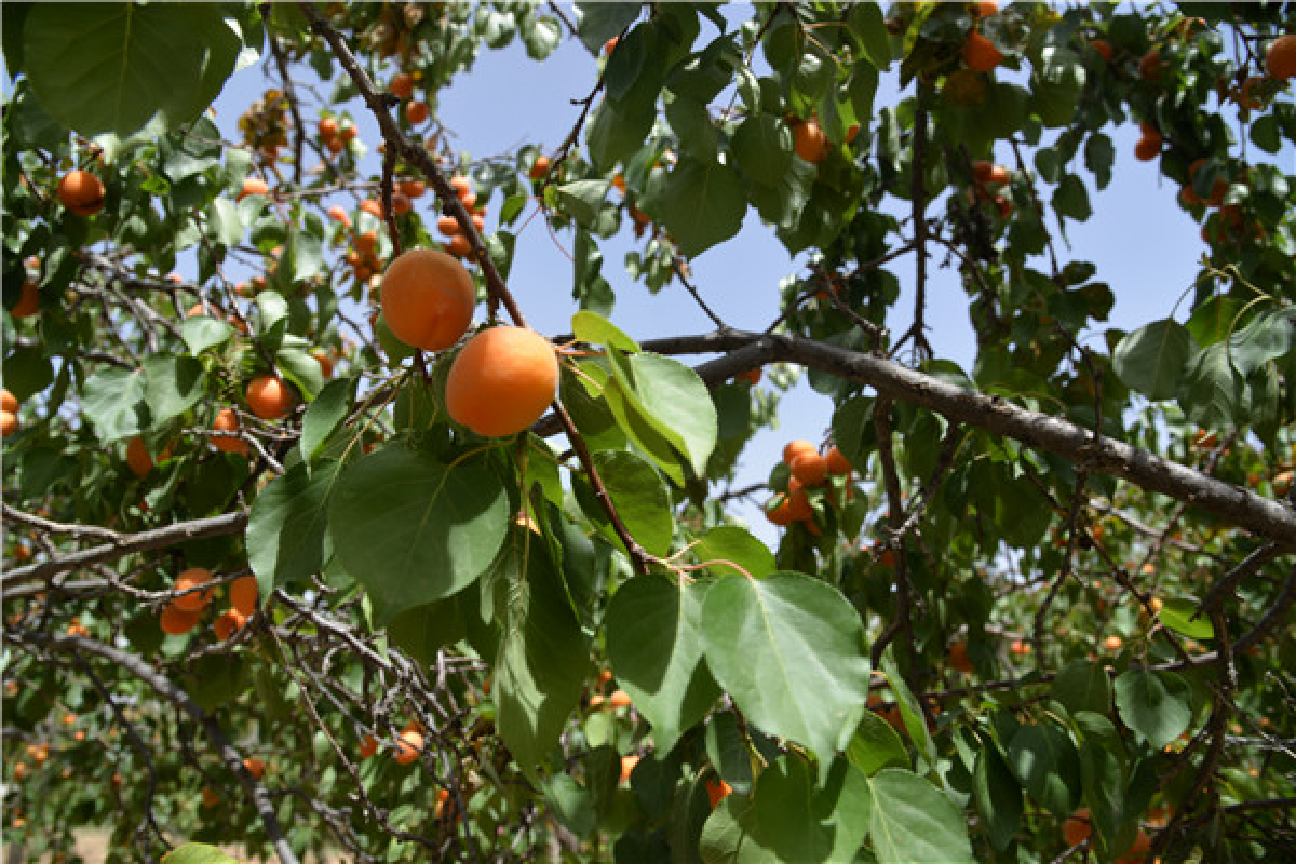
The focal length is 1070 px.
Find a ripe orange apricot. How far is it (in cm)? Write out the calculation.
Location: (502, 381)
Opposite edges: (456, 422), (547, 340)
Size in pixels = sqrt((547 - 456)^2 + (422 - 340)^2) = 122 px
Actual size ≈ 4.4 cm
Distance = focal length * actual size / size in pixels = 1070 * 4.4 / 122 = 38.6 cm
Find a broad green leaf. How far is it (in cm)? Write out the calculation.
Location: (538, 659)
Opposite edges: (534, 778), (541, 545)
Size in pixels = sqrt((541 - 534)^2 + (778 - 545)^2) = 233 px
Actual size ≈ 8.7 cm
Distance = focal length * actual size / size in pixels = 1070 * 8.7 / 233 = 40.0 cm
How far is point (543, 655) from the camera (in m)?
0.400
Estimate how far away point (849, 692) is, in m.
0.363
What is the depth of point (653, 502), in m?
0.434
